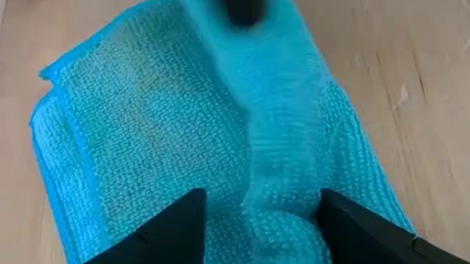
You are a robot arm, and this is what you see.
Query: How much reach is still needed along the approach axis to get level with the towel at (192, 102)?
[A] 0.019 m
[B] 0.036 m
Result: B
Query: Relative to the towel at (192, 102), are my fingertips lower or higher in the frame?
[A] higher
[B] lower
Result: B
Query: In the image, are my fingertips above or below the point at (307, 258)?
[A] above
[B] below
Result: A
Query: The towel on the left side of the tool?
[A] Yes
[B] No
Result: A
